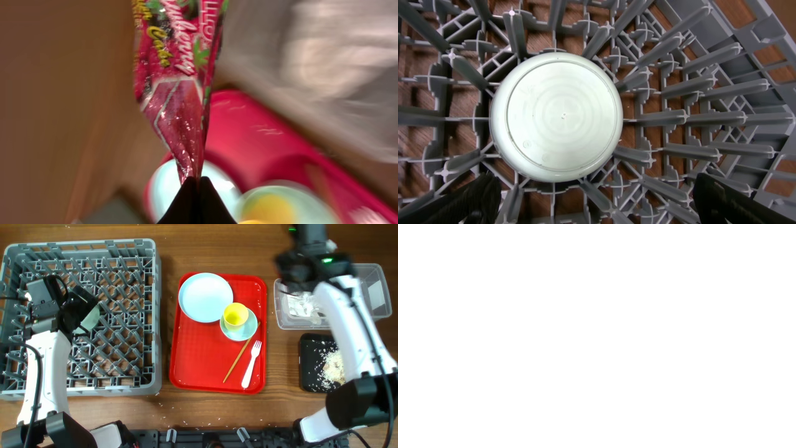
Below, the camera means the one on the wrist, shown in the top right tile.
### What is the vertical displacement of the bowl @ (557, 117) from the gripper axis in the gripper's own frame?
up 0.5 centimetres

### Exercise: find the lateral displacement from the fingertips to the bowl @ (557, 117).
left 2.8 centimetres

